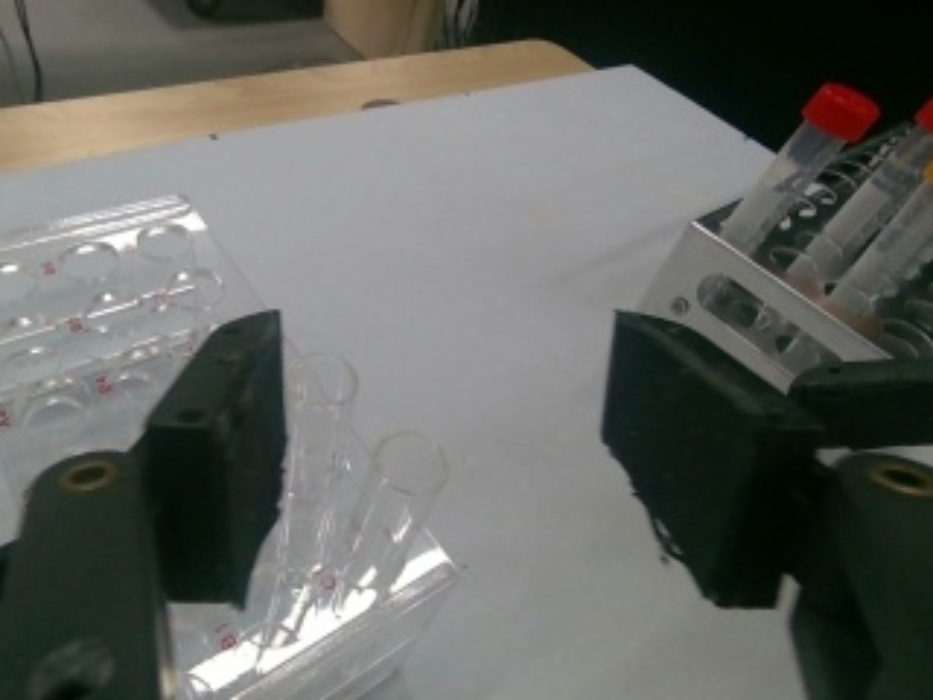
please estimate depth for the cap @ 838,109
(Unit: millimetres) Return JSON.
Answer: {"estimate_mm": 218}
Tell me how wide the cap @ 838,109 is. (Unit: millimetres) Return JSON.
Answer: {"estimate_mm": 15}
